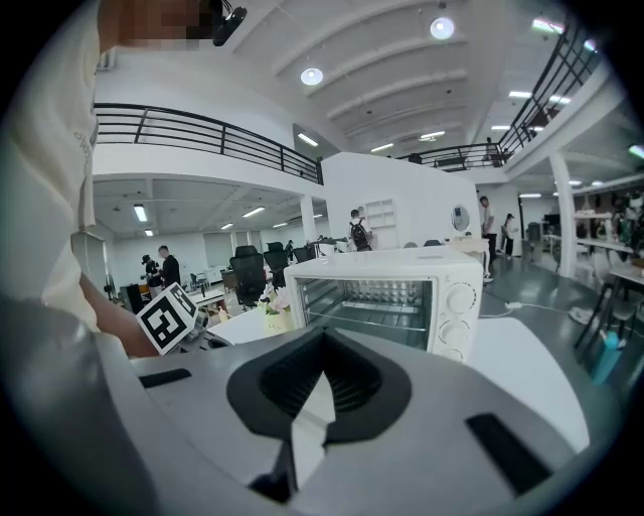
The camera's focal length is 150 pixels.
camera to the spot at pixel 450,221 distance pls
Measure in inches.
108.5 in.
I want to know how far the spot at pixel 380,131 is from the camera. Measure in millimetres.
4393 mm.
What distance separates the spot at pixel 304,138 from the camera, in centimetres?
402.4 cm.
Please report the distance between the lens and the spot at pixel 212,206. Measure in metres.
3.278 m.
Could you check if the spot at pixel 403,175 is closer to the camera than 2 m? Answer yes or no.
No.
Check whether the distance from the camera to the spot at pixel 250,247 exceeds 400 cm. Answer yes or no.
No.
